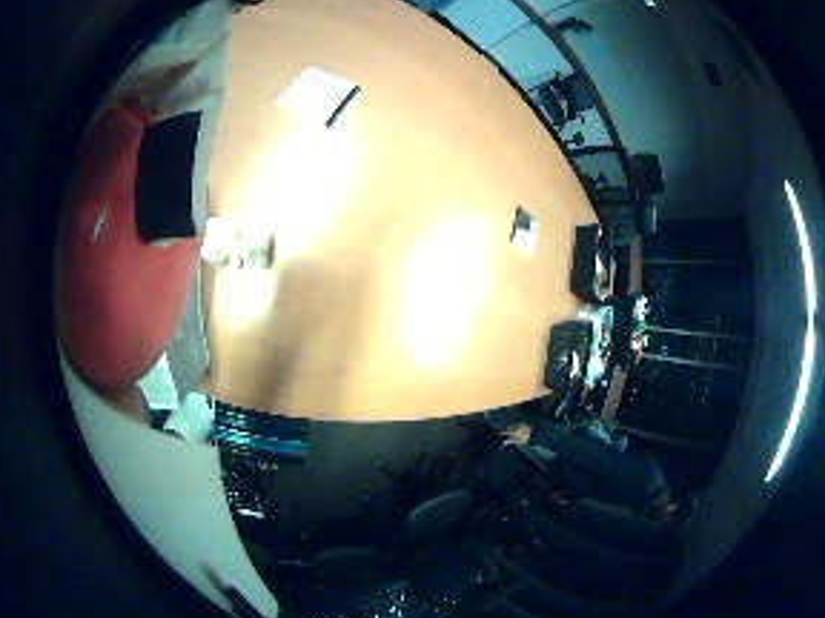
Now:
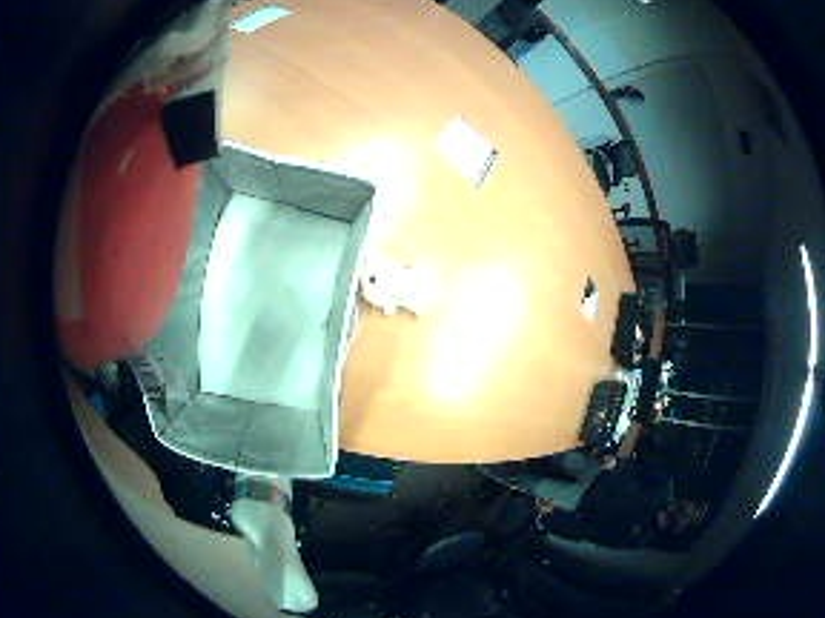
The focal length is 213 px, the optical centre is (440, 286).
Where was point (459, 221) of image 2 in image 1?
[306, 165]
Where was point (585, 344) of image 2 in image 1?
[529, 282]
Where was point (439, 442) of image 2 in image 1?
[332, 398]
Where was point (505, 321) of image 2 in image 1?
[385, 261]
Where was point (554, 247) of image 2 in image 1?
[455, 174]
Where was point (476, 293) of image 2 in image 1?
[336, 234]
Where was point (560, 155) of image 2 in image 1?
[465, 80]
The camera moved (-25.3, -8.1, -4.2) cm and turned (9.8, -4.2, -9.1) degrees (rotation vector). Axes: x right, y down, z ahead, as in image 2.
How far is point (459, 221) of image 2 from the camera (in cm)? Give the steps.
In image 1: (306, 165)
Lens distortion: too large to triangulate
Depth ≈ 45.8 cm
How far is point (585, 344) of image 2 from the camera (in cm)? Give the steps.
In image 1: (529, 282)
Lens distortion: too large to triangulate
Depth ≈ 81.3 cm
